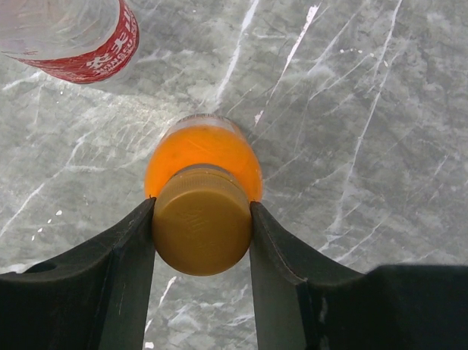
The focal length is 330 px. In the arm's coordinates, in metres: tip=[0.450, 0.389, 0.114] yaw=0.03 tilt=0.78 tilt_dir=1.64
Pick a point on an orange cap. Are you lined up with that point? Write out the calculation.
Orange cap: at (202, 226)
Where the gripper would land if lowered straight down: (203, 207)
Gap right in the image ≈ 0.001 m
Gap up in the image ≈ -0.002 m
Image right, in the arm's axes = (cos(yaw), sin(yaw)) = (cos(0.03), sin(0.03)) = (1.000, 0.030)
Image up, in the arm's axes = (-sin(yaw), cos(yaw)) = (-0.030, 1.000)
Move = gap right × image right + gap up × image up = 0.001 × (1.000, 0.030) + (-0.002) × (-0.030, 1.000) = (0.001, -0.002) m
Goal = tip + move = (0.450, 0.389) + (0.001, -0.002) = (0.451, 0.387) m
Distance to move = √(0.001² + (-0.002)²) = 0.002 m
Lined up (within 0.02 m)? 0.002 < 0.02, so yes
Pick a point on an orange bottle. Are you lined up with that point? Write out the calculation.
Orange bottle: at (204, 182)
Where the gripper would land if lowered straight down: (203, 207)
Gap right in the image ≈ 0.001 m
Gap up in the image ≈ 0.014 m
Image right, in the arm's axes = (cos(yaw), sin(yaw)) = (cos(0.03), sin(0.03)) = (1.000, 0.030)
Image up, in the arm's axes = (-sin(yaw), cos(yaw)) = (-0.030, 1.000)
Move = gap right × image right + gap up × image up = 0.001 × (1.000, 0.030) + 0.014 × (-0.030, 1.000) = (0.001, 0.014) m
Goal = tip + move = (0.450, 0.389) + (0.001, 0.014) = (0.451, 0.403) m
Distance to move = √(0.001² + 0.014²) = 0.014 m
Lined up (within 0.02 m)? 0.014 < 0.02, so yes
